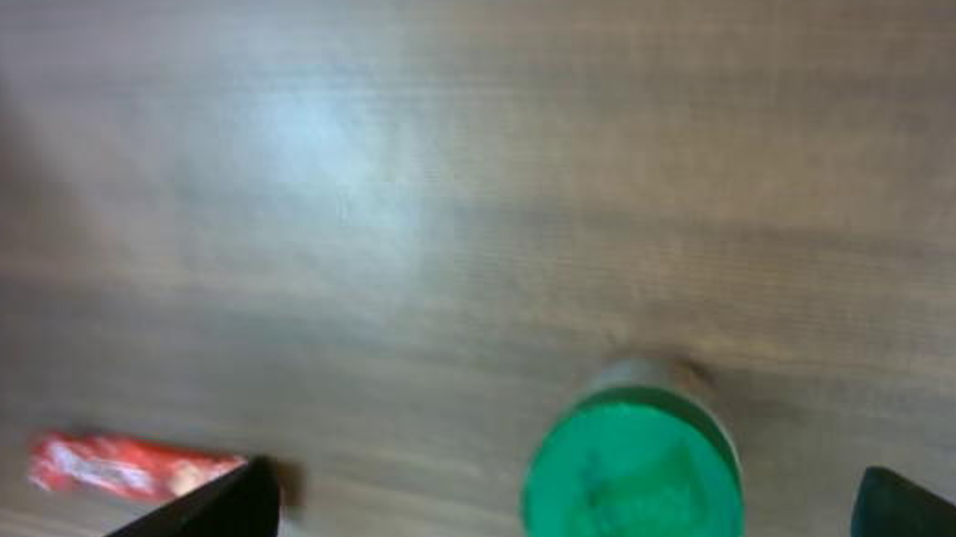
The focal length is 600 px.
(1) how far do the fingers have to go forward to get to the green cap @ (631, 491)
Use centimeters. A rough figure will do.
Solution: ~5 cm
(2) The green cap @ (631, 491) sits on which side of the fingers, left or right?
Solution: right
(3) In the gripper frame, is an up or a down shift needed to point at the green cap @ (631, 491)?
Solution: down
